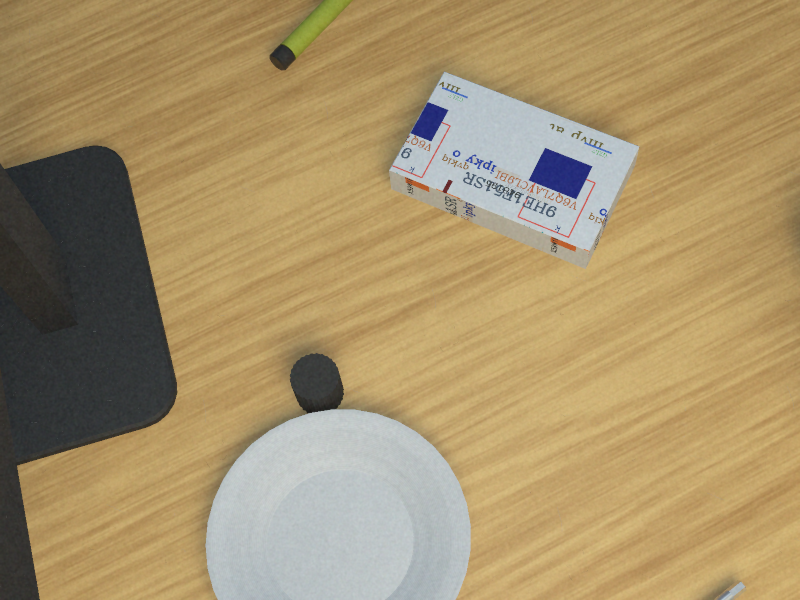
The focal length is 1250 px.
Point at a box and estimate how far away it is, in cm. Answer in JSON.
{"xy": [514, 168], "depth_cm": 85.2}
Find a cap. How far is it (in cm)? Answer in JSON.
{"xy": [316, 383], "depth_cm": 79.4}
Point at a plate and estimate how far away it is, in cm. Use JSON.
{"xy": [339, 515], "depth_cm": 78.8}
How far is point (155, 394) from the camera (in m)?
0.821
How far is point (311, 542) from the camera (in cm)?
78.2
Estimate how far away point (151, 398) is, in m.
0.820
